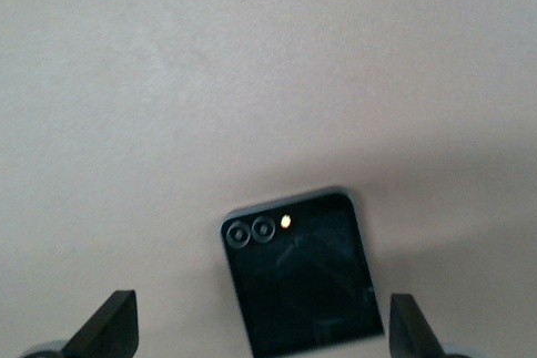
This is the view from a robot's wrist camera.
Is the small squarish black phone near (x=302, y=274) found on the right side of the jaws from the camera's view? yes
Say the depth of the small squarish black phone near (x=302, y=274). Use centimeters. around 23.5 centimeters
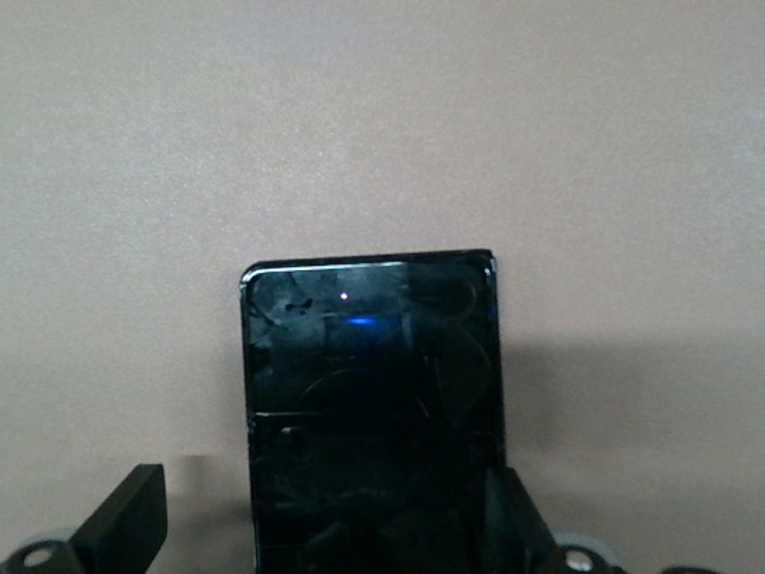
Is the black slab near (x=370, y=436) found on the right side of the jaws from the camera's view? yes
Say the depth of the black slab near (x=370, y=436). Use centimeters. around 15.1 centimeters
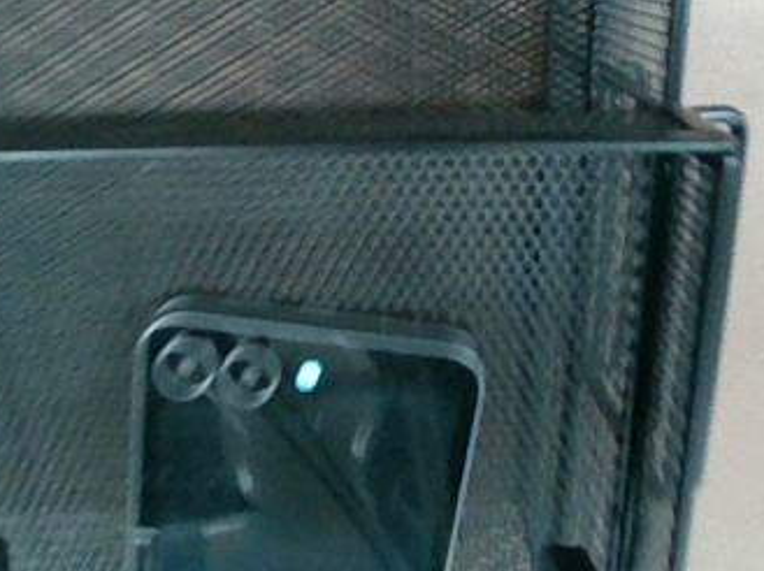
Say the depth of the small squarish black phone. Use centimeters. around 19.3 centimeters
